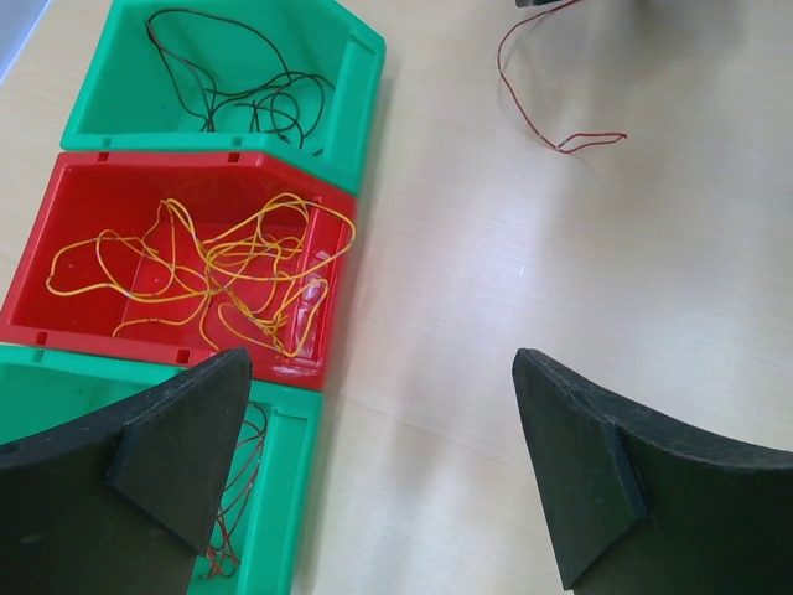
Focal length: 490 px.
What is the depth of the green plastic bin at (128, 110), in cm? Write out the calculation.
Physical size ≈ 18.4 cm
Edges: (94, 59), (374, 101)
Size in pixels = √((374 − 94)² + (101 − 59)²) = 283 px
Depth = focal length × physical size / size in pixels = 490 × 18.4 / 283 = 31.9 cm
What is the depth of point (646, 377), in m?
0.265
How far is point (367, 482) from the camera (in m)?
0.281
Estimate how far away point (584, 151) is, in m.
0.309
